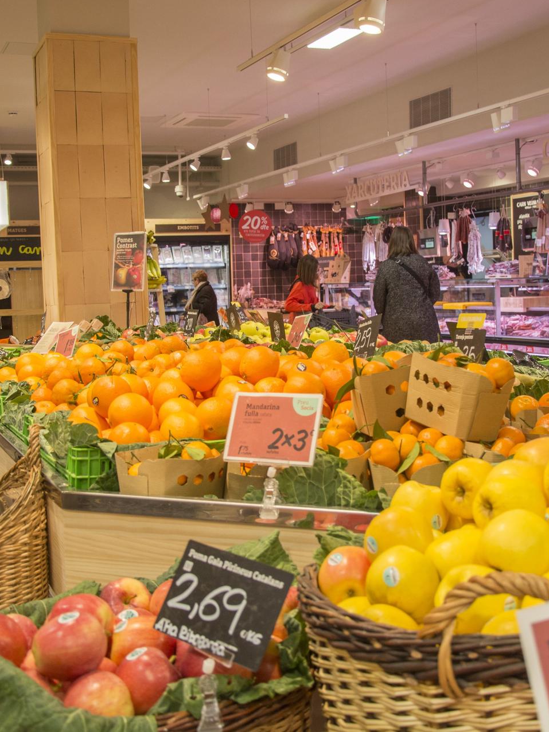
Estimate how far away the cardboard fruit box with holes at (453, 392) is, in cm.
206.6
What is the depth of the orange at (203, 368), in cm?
263.9
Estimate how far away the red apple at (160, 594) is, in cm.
147.3
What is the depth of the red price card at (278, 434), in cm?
177.1
